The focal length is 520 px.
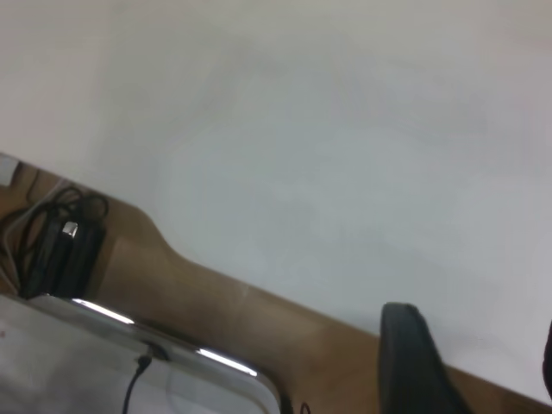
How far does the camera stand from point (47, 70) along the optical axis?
461 mm

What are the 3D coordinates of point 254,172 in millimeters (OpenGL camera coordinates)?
(-14, 33, -437)

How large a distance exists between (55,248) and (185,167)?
1105 millimetres

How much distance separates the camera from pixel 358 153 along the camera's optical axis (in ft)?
1.427

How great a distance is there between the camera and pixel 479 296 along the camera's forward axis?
0.410 metres

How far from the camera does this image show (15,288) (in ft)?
4.862

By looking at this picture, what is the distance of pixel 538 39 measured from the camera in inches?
17.45

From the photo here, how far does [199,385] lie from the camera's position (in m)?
0.780

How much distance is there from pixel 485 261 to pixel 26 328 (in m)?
0.625

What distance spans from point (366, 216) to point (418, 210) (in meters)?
0.042

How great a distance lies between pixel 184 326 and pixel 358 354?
49.6 centimetres

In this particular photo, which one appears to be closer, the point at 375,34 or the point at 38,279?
the point at 375,34

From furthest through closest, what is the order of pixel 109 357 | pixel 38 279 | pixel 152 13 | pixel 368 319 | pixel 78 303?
pixel 38 279, pixel 78 303, pixel 109 357, pixel 152 13, pixel 368 319

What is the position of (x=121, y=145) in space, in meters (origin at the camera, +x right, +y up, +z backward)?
(-0.127, 0.056, -0.446)

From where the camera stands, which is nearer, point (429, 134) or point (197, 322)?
point (429, 134)

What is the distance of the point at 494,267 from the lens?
41.4cm

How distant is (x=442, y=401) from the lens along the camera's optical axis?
85mm

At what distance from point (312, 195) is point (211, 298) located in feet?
3.695

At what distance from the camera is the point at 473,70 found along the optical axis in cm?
44.2

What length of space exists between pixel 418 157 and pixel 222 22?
0.674 ft

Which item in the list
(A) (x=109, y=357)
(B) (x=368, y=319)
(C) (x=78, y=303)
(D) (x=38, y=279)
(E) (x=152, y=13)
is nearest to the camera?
(B) (x=368, y=319)

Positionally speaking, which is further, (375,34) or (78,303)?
(78,303)

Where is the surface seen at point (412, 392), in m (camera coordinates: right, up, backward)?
(0.023, -0.030, -0.088)
